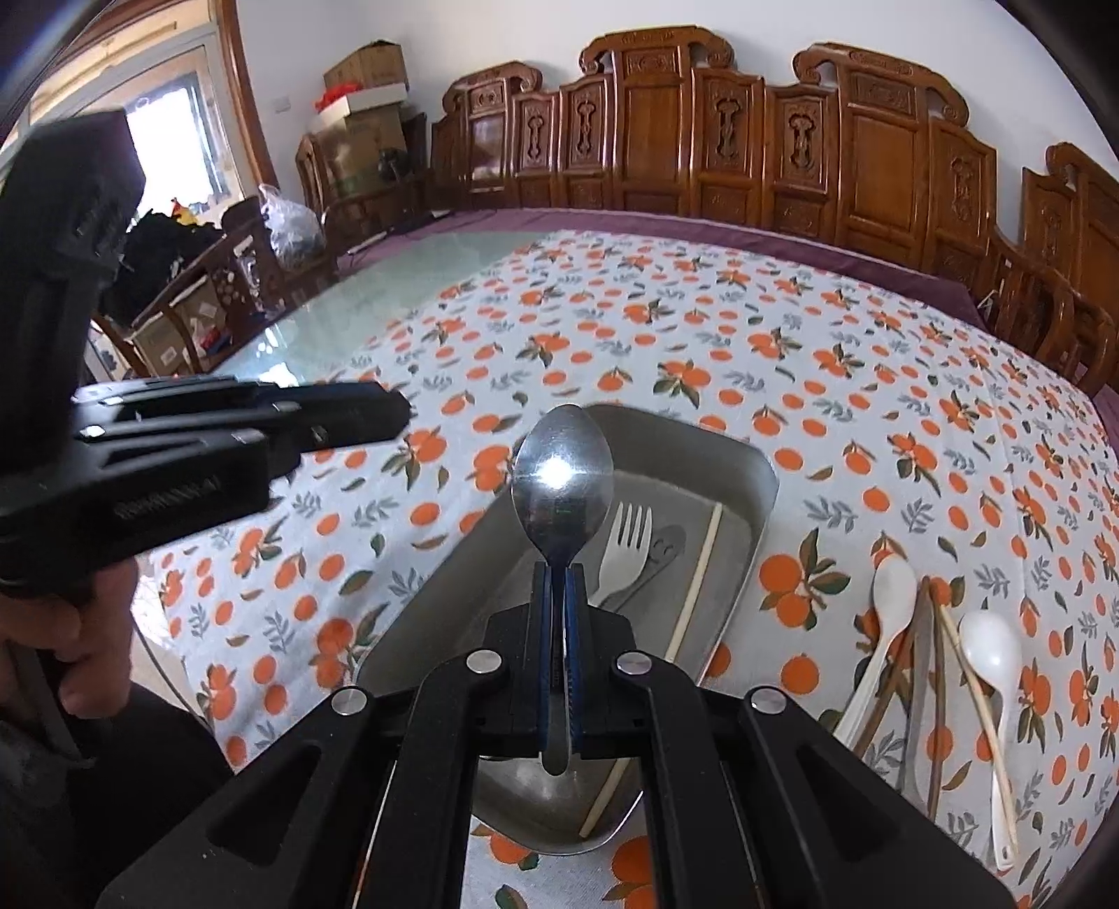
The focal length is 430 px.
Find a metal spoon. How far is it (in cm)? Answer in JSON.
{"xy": [561, 475], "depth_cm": 12.5}
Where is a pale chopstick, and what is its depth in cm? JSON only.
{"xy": [698, 579], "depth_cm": 21.5}
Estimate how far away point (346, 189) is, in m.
1.418
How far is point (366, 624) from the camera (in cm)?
22.7
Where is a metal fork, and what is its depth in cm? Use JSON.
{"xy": [625, 539], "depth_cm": 23.0}
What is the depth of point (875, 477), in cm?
24.3
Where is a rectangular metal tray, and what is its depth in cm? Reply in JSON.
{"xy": [761, 475], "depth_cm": 20.7}
